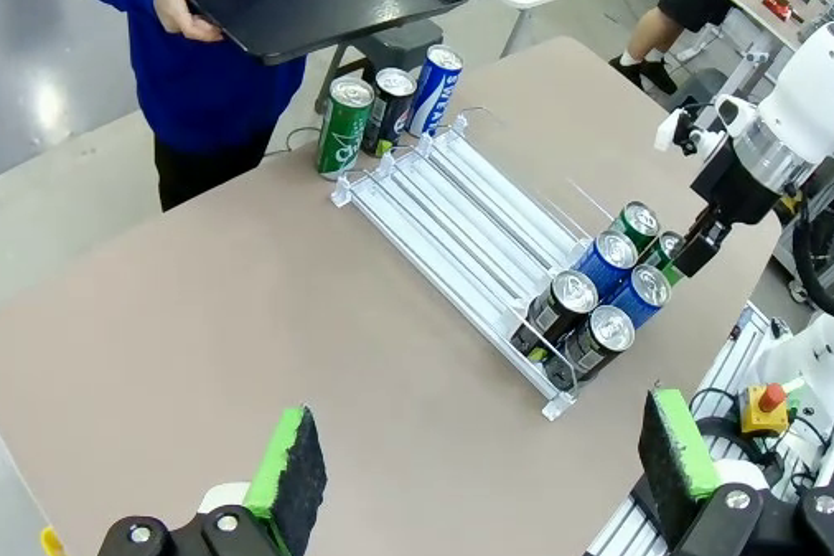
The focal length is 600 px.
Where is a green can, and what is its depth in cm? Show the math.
Location: (637, 220)
Edge pixels: (623, 209), (653, 240)
Span in the image = sqrt((653 - 623)^2 + (240 - 209)^2) = 43 px
Physical span ≈ 5.0 cm
Distance from the camera = focal length * physical span / span in the image = 600 * 5.0 / 43 = 69.8 cm
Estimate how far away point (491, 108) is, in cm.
94.4
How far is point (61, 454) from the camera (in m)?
0.47
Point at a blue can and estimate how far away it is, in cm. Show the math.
Location: (610, 258)
Edge pixels: (589, 248), (626, 276)
Span in the image = sqrt((626 - 589)^2 + (276 - 248)^2) = 46 px
Physical span ≈ 5.0 cm
Distance from the camera = focal length * physical span / span in the image = 600 * 5.0 / 46 = 65.2 cm
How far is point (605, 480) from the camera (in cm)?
62.3
